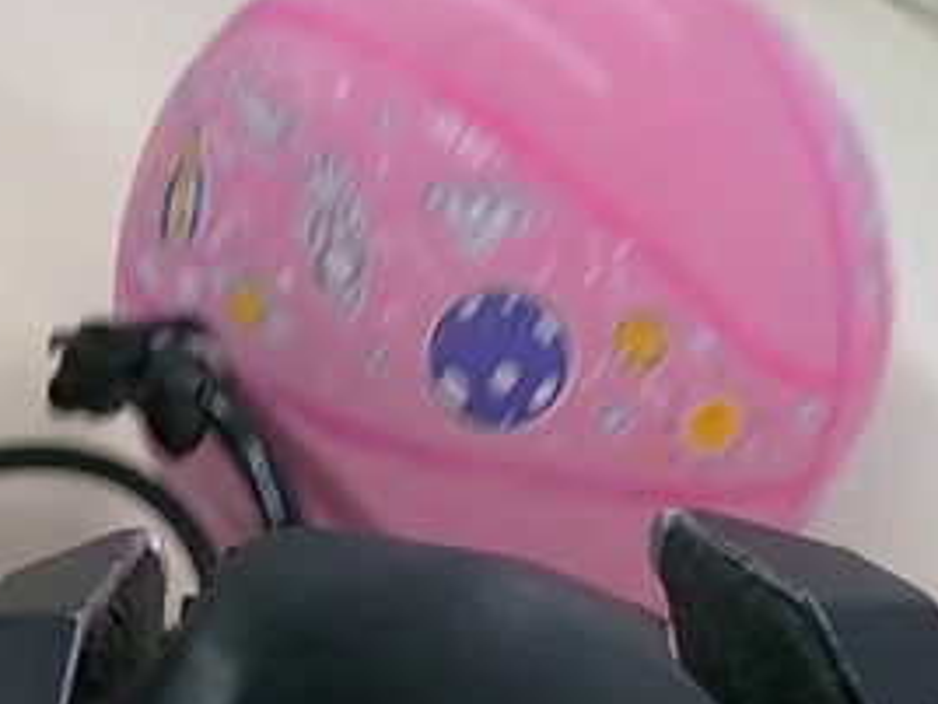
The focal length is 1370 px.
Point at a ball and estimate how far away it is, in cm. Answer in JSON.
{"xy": [505, 194], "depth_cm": 24.6}
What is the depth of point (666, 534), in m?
0.095
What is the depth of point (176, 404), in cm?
24.3
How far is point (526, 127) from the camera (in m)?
0.248
